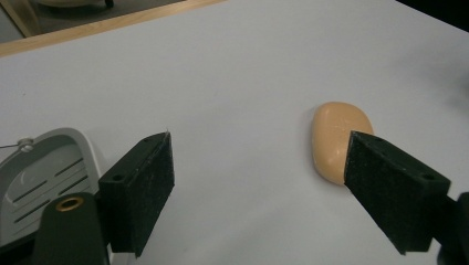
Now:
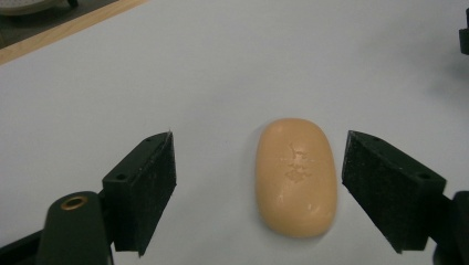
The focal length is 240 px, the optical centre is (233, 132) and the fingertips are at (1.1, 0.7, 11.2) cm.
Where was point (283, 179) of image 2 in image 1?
[338, 143]
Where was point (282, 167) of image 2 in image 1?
[336, 133]
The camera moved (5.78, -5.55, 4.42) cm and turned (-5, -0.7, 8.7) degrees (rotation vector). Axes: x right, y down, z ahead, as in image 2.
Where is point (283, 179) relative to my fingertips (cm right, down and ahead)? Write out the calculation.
Same point in image 1: (338, 143)
Lens distortion: small
Without the rotation = (338, 143) rotated by (5, 0.7, -8.7) degrees = (341, 106)
Shift in y = 106 - 179 = -73 px
Pixels from centre = 106 - 132 = -26 px
Depth = (focal length · move down - pixels from centre · move ahead) / shift = (240 · (-5.55) - (-26) · 4.42) / (-73) = (-1332 - (-114.92)) / (-73) = -1217.08 / (-73) = 16.7 cm
Right of the camera = (x - centre x) · depth / focal length = (283 - 233) · 16.7 / 240 = 3.5 cm
Down from the camera = (y - centre y) · depth / focal length = (179 - 132) · 16.7 / 240 = 3.3 cm
Offset = (right, down, depth) - fingertips = (3.5, 3.3, 16.7) - (1.1, 0.7, 11.2) = (2.4, 2.6, 5.5) cm
Between the fingers? no
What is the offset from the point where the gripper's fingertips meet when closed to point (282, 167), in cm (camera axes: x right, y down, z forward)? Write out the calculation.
Same point in image 1: (336, 133)
Lens distortion: small
Without the rotation = (336, 133) rotated by (5, 0.7, -8.7) degrees = (337, 96)
Shift in y = 96 - 167 = -71 px
Pixels from centre = 96 - 132 = -36 px
Depth = (focal length · move down - pixels from centre · move ahead) / shift = (240 · (-5.55) - (-36) · 4.42) / (-71) = (-1332 - (-159.12)) / (-71) = -1172.88 / (-71) = 16.5 cm
Right of the camera = (x - centre x) · depth / focal length = (282 - 233) · 16.5 / 240 = 3.4 cm
Down from the camera = (y - centre y) · depth / focal length = (167 - 132) · 16.5 / 240 = 2.4 cm
Offset = (right, down, depth) - fingertips = (3.4, 2.4, 16.5) - (1.1, 0.7, 11.2) = (2.3, 1.7, 5.3) cm
Between the fingers? no
